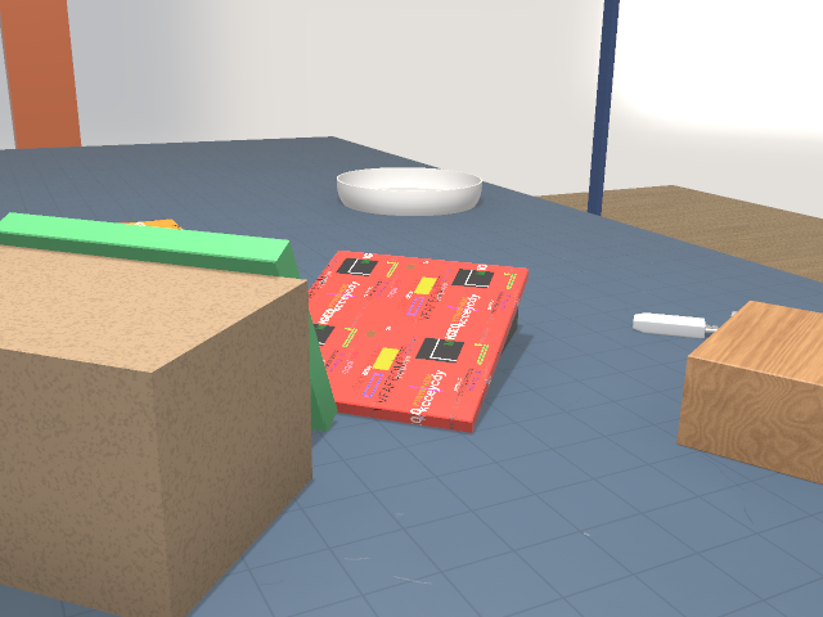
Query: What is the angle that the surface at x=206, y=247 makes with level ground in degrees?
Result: 28
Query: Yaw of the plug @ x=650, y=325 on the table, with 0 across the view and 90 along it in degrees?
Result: 15
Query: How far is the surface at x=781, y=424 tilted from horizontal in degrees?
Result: 90
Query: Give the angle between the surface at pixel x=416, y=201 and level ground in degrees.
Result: 82
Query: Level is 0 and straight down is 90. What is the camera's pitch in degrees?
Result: 18
